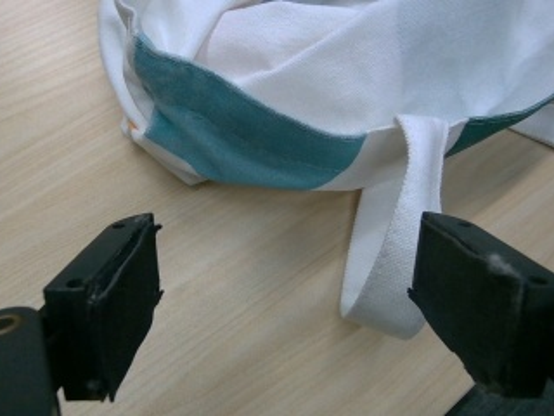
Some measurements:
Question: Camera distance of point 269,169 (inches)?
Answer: about 6.0 in

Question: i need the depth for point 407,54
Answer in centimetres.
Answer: about 16.7 cm

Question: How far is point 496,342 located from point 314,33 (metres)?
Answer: about 0.135 m

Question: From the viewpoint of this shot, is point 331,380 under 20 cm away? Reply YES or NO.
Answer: YES

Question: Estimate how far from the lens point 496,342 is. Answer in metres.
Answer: about 0.071 m

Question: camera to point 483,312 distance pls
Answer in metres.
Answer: about 0.074 m

